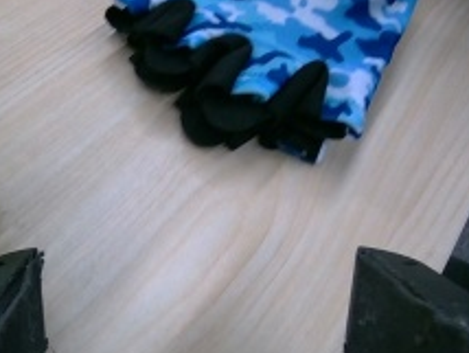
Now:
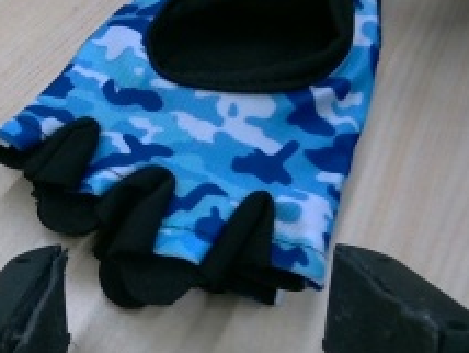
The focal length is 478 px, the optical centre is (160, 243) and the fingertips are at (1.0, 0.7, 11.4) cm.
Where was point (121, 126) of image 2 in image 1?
[212, 7]
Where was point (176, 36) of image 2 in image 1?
out of view
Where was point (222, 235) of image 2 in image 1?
[287, 84]
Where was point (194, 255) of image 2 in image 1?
[265, 92]
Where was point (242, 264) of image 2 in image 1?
[298, 112]
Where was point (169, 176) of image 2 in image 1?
[248, 43]
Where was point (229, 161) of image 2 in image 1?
[295, 38]
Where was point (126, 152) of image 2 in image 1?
[215, 22]
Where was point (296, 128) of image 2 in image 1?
[352, 21]
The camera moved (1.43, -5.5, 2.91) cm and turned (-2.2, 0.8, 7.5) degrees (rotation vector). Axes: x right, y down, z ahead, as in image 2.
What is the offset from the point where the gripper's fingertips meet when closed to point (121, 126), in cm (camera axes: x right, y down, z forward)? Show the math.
In image 1: (212, 7)
Lens distortion: small
Without the rotation = (212, 7) rotated by (2.2, -0.8, -7.5) degrees = (173, -20)
Disparity in y = -20 - 126 = -146 px
Pixels from centre = -20 - 243 = -263 px
Depth = (focal length * move down - pixels from centre * move ahead) / disparity = (478 * (-5.5) - (-263) * 2.91) / (-146) = (-2629 - (-765.33)) / (-146) = -1863.67 / (-146) = 12.8 cm
Right of the camera = (x - centre x) * depth / focal length = (121 - 160) * 12.8 / 478 = -1.0 cm
Down from the camera = (y - centre y) * depth / focal length = (126 - 243) * 12.8 / 478 = -3.1 cm
From the fingertips = (right, down, depth) - fingertips = (-1.0, -3.1, 12.8) - (1.0, 0.7, 11.4) = (-2.0, -3.8, 1.4) cm
Between the fingers? no
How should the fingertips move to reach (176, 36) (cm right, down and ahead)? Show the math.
In image 1: out of view, so can't triangulate
Estimated depth ≈ 15.2 cm
Right of the camera = (x - centre x) * depth / focal length = (176 - 160) * 15.2 / 478 = 0.5 cm
Down from the camera = (y - centre y) * depth / focal length = (36 - 243) * 15.2 / 478 = -6.6 cm
From the fingertips = (right, down, depth) - fingertips = (0.5, -6.6, 15.2) - (1.0, 0.7, 11.4) = (-0.5, -7.3, 3.8) cm
Between the fingers? no
